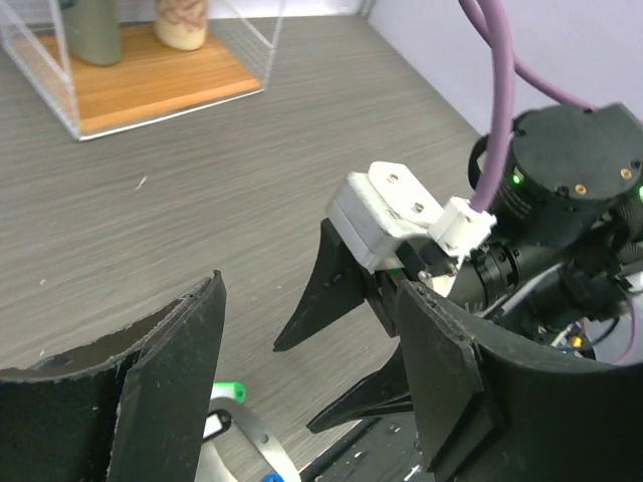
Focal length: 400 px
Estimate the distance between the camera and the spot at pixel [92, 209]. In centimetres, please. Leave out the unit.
44
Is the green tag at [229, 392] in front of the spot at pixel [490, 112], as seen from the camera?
Yes
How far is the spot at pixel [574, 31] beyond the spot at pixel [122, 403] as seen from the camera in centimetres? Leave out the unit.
61
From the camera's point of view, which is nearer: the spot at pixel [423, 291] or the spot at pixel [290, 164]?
spot at pixel [423, 291]
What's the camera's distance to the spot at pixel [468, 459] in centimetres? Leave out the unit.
8
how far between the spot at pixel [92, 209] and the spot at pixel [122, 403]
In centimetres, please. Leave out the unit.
44
